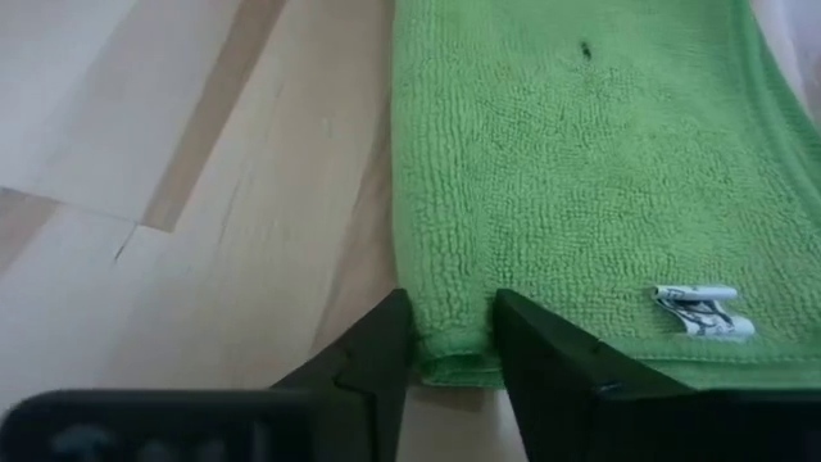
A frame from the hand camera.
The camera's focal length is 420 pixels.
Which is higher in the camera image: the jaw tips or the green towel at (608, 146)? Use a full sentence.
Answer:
The green towel at (608, 146) is higher in the camera image.
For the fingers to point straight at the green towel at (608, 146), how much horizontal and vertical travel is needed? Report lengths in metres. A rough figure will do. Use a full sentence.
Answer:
Depth aside, aligning with the green towel needs a move of 0.06m right and 0.03m up.
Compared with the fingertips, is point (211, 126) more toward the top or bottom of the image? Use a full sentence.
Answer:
Point (211, 126) is closer to the top edge than the fingertips.
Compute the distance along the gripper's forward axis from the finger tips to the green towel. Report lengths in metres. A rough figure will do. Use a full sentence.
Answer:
Along where the gripper points, the separation between its tips and the green towel is 0.05m.
